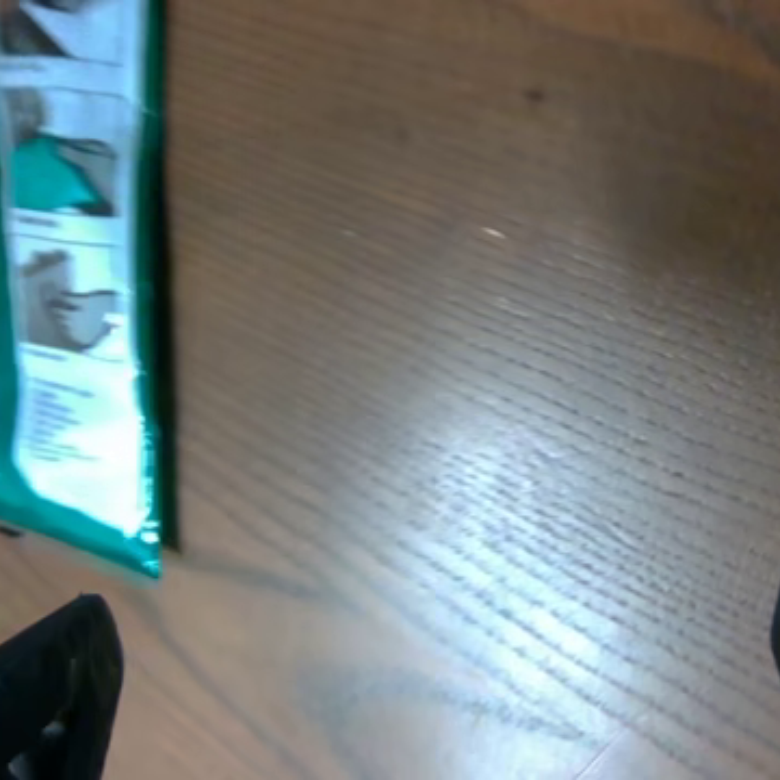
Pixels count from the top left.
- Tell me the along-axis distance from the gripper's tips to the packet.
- 170mm.
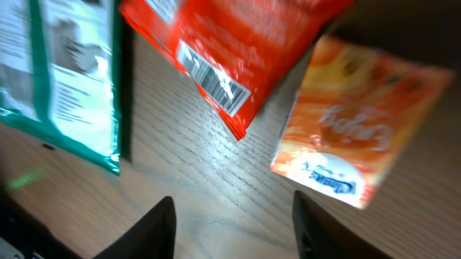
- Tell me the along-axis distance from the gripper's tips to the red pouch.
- 47mm.
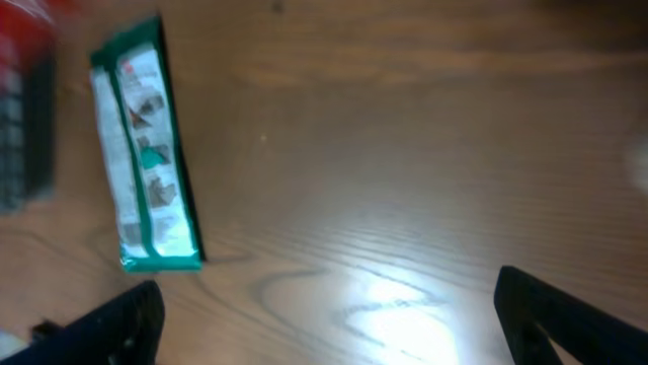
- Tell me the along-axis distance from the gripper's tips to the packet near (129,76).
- 325mm.
